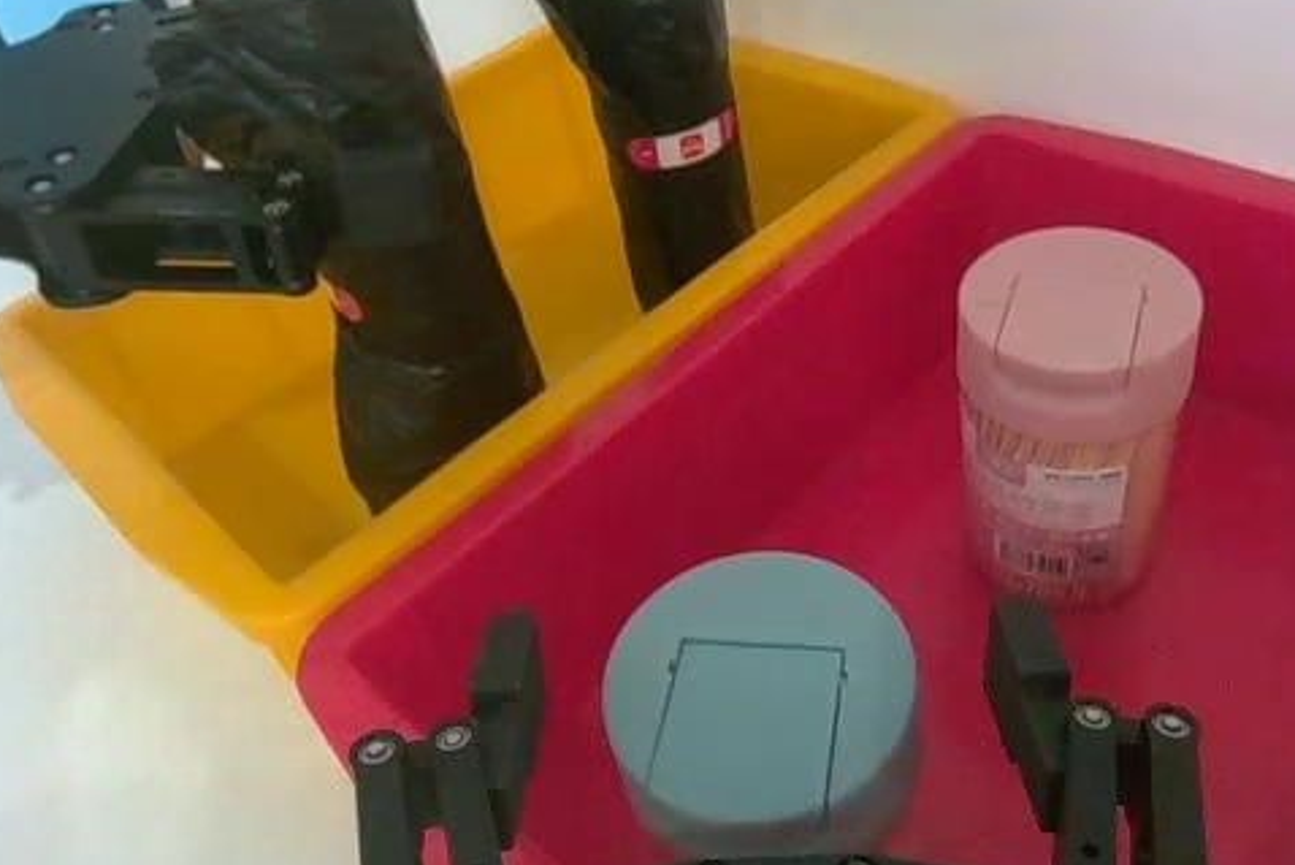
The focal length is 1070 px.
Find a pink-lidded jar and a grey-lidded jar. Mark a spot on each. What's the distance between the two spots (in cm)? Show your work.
Pink-lidded jar: pixel (1076, 410), depth: about 21.1 cm
Grey-lidded jar: pixel (762, 757), depth: about 15.7 cm
Offset in the image plane: about 8.2 cm
Depth offset = 21.1 - 15.7 = 5.4 cm
Distance = sqrt(offset in the image plane^2 + depth offset^2) = sqrt(8.2^2 + 5.4^2) = 9.8 cm
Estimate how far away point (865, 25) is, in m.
0.33
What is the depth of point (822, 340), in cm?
27.6
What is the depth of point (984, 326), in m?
0.22
